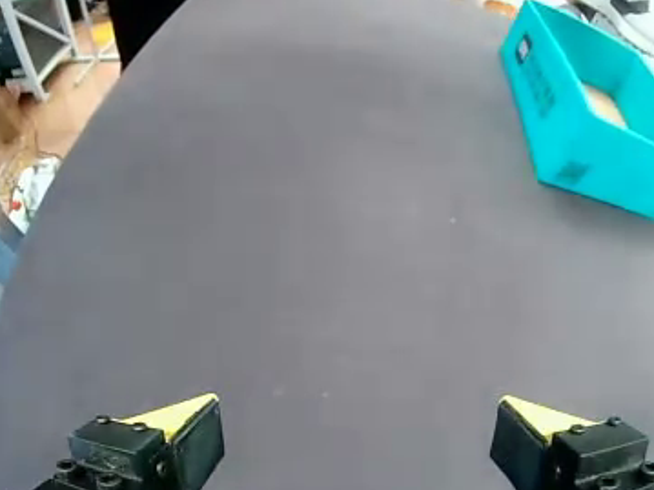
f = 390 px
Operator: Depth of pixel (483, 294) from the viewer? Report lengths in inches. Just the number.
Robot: 15.0
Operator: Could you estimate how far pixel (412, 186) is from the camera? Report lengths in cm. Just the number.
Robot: 44.3
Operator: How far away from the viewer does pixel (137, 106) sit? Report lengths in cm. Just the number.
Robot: 47.4
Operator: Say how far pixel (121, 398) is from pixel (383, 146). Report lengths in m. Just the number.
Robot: 0.409
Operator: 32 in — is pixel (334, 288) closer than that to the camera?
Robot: yes
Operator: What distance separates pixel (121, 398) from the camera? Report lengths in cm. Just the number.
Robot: 29.6
